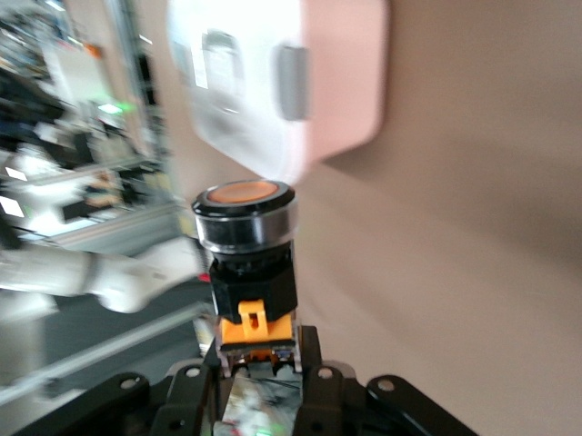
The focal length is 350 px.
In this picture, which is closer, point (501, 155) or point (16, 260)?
point (501, 155)

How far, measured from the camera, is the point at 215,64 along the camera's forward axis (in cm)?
45.2

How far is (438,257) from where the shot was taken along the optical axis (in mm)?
433

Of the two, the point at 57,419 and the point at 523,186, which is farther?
the point at 523,186

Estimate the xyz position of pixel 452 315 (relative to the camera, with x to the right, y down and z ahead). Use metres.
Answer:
(0.201, 0.122, 0.442)

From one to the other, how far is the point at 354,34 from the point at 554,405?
435mm

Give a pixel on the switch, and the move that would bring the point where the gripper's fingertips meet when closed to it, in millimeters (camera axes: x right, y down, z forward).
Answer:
(246,237), offset (-4, -54, -54)

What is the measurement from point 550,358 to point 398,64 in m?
0.348

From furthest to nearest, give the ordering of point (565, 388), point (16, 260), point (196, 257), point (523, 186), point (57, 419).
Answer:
point (196, 257)
point (16, 260)
point (565, 388)
point (523, 186)
point (57, 419)

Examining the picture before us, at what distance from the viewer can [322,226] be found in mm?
644

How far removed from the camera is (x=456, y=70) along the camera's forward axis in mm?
343

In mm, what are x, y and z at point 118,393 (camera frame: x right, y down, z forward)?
(-53, 53, 105)

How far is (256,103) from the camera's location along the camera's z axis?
0.387 m

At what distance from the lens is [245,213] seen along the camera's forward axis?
10.8 cm

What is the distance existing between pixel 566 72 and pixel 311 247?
0.497 m

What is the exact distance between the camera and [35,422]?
97 millimetres

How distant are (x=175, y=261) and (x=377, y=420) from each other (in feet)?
2.909

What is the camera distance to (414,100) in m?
0.396
